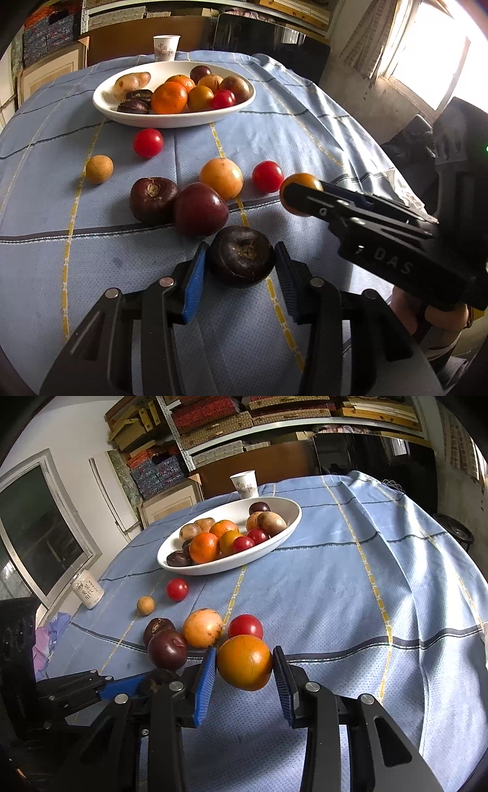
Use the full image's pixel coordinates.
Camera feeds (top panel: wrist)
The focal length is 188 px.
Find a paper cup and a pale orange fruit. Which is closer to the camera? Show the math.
Paper cup: pixel (166, 47), depth ≈ 32.9 cm
Pale orange fruit: pixel (221, 178), depth ≈ 14.9 cm
Depths: 14.9 < 32.9
Closer to the camera: pale orange fruit
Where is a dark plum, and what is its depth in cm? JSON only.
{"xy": [201, 209], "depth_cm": 12.1}
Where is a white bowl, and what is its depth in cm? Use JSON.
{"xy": [171, 120], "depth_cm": 17.3}
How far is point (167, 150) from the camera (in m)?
0.188
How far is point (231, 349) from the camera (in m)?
0.092
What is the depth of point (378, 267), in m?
0.062
